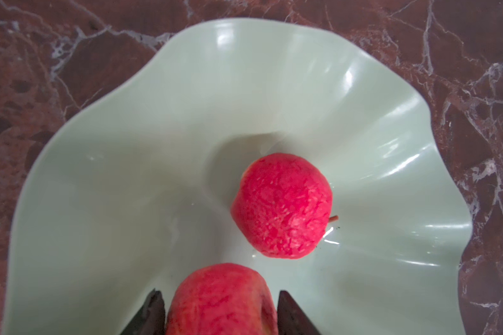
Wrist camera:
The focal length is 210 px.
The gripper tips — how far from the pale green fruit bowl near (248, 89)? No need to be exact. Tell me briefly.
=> About 0.09 metres.
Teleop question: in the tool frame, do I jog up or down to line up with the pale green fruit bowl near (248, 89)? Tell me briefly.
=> You'd move up.
